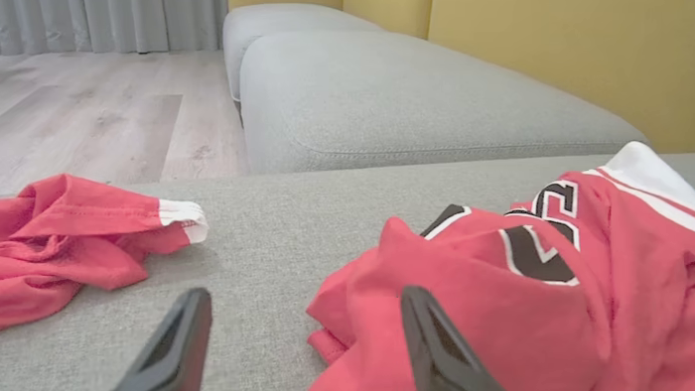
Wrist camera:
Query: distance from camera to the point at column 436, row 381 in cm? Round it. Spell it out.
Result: eight centimetres
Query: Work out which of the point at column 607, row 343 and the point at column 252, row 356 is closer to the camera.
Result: the point at column 607, row 343
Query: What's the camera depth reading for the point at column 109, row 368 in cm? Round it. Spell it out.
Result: twenty centimetres
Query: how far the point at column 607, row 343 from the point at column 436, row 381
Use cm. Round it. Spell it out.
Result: twelve centimetres
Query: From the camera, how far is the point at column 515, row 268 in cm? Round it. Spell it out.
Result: seventeen centimetres
